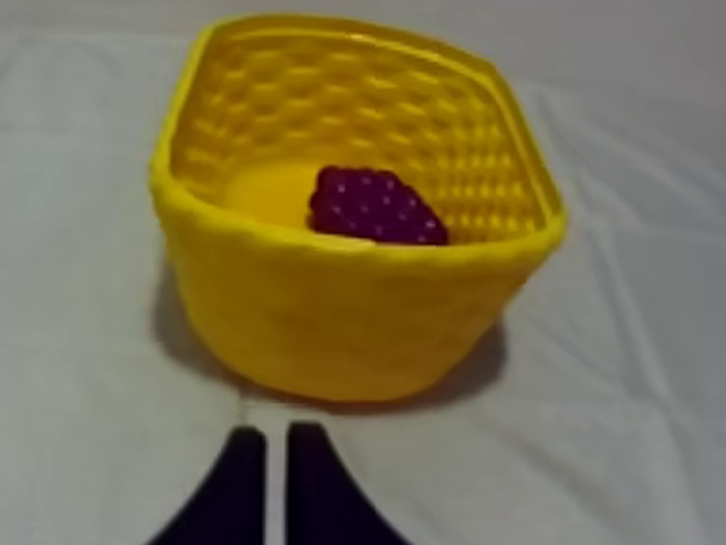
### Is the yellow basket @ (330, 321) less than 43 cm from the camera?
Yes

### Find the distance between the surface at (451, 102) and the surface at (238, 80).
They're about 13.1 cm apart.

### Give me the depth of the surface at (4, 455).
Looks like 28.5 cm.

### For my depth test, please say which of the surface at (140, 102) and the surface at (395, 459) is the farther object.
The surface at (140, 102), it's more distant.

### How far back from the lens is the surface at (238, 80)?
It's about 42.2 cm away.

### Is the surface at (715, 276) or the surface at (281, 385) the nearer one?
The surface at (281, 385) sits closer.

